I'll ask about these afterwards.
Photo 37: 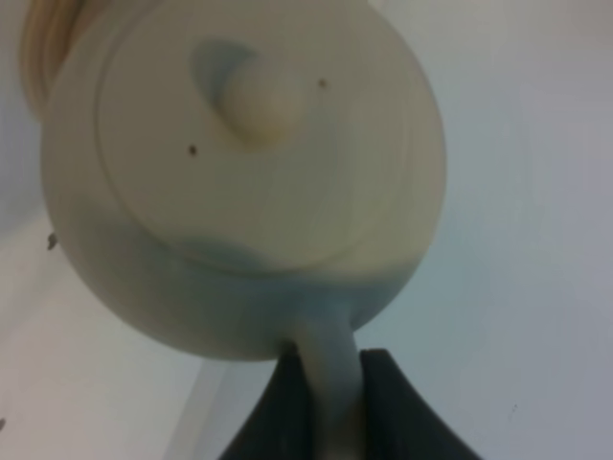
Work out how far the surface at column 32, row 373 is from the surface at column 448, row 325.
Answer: 27.0 cm
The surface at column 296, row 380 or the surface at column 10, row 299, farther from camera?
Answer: the surface at column 10, row 299
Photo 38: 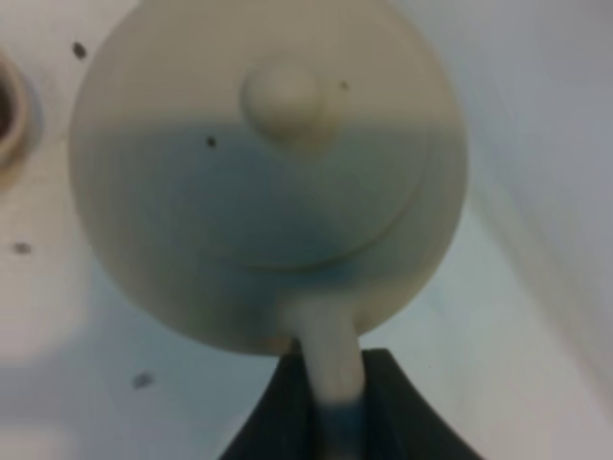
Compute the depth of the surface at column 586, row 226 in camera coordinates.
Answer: 44.6 cm
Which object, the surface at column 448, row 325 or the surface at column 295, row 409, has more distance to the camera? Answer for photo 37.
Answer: the surface at column 448, row 325
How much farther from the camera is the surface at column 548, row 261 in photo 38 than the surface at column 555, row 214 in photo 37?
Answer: 7.5 cm
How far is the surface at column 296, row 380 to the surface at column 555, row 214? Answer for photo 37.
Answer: 35.0 cm
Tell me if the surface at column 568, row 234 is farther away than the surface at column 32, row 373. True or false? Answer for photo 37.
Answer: true
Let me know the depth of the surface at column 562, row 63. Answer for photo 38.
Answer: 38.6 cm
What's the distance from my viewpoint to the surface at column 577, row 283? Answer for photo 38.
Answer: 48.1 cm
